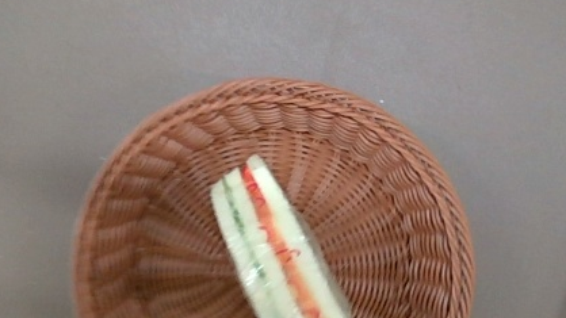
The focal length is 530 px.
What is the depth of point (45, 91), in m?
0.419
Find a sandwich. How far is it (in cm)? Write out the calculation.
Location: (279, 265)
Edges: (244, 289), (317, 249)
Span in the image = √((317 - 244)² + (289 - 249)²) = 83 px
Actual span ≈ 5.5 cm
Distance from the camera = focal length × actual span / span in the image = 530 × 5.5 / 83 = 35.1 cm
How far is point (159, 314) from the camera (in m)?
0.432
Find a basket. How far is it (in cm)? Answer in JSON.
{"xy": [401, 199], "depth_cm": 40.3}
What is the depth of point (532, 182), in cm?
42.2
